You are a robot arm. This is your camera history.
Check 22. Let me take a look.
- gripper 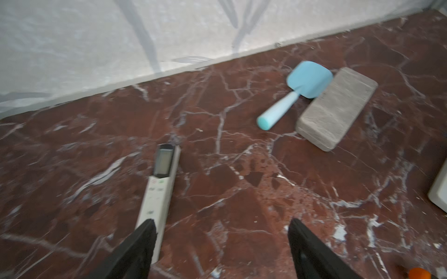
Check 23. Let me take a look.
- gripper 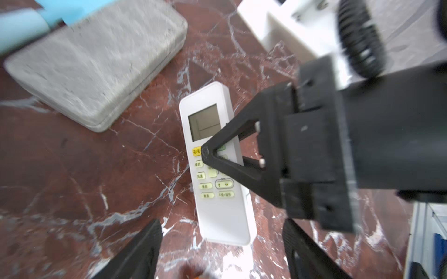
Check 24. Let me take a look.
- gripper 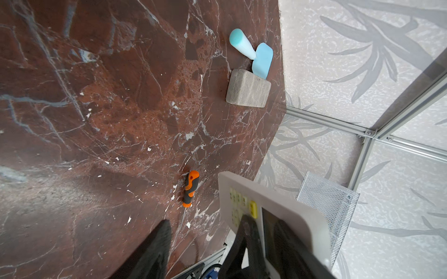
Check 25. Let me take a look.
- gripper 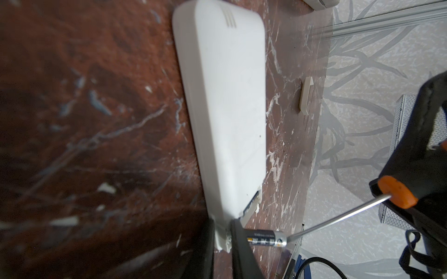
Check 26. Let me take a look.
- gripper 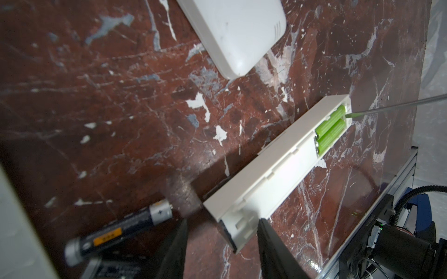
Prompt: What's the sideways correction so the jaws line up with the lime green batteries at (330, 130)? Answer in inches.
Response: right: 3.6

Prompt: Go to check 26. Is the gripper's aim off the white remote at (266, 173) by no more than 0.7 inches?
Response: Nope.

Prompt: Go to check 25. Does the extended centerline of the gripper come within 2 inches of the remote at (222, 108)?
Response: Nope.

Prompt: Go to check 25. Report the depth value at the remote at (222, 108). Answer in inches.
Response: 2.7

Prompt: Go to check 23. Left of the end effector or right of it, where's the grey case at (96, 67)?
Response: left

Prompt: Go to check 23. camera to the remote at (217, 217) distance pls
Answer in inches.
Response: 5.6

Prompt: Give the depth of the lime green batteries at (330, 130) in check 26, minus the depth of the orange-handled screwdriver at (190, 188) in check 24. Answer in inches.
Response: -7.4

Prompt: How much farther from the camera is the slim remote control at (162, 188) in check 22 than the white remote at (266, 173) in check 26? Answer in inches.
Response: 5.1

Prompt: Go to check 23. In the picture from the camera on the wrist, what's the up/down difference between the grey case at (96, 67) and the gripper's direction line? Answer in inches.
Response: up: 3.1

